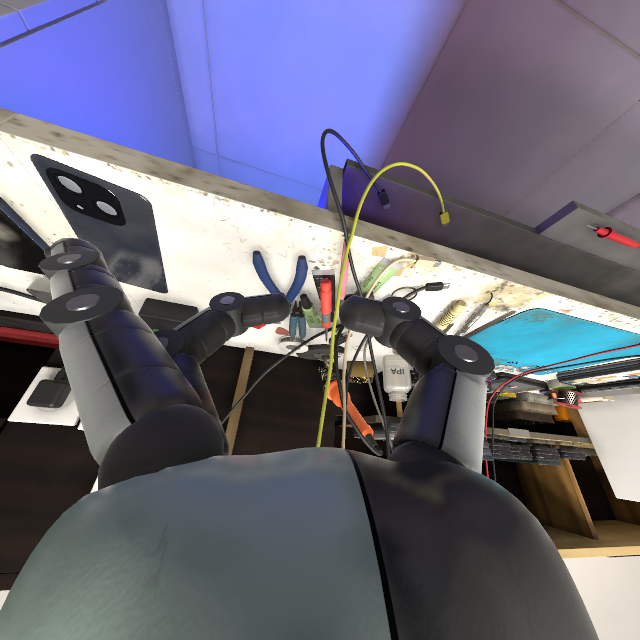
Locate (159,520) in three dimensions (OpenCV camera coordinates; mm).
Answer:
(-19, 24, 27)

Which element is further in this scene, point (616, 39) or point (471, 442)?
point (616, 39)

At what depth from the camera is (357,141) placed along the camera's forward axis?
2.592ft

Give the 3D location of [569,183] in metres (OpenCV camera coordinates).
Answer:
(0.950, -0.520, 0.864)

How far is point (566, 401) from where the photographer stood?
0.51 meters

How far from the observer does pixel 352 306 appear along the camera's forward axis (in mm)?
113

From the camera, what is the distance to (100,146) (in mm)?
169

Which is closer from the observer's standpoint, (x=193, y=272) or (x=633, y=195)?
(x=193, y=272)

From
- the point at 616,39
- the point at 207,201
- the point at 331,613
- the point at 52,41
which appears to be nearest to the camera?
the point at 331,613

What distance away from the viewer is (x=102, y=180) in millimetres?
175

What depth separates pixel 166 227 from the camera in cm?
21.3

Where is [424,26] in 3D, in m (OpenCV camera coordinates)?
(0.260, -0.731, 0.565)

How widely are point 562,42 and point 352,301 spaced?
1021 millimetres

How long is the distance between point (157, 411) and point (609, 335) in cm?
53.9

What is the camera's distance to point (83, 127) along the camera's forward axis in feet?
1.35

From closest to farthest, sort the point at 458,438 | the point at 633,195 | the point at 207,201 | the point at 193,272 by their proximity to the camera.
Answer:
the point at 458,438
the point at 207,201
the point at 193,272
the point at 633,195

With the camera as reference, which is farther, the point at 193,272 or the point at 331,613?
the point at 193,272

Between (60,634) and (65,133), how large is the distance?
27.2cm

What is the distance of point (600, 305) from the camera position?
282 millimetres

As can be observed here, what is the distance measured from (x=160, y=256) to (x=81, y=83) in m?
0.44

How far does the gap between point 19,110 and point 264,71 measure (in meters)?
0.60

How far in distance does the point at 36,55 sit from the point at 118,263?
36.1 cm

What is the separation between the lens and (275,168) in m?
0.89
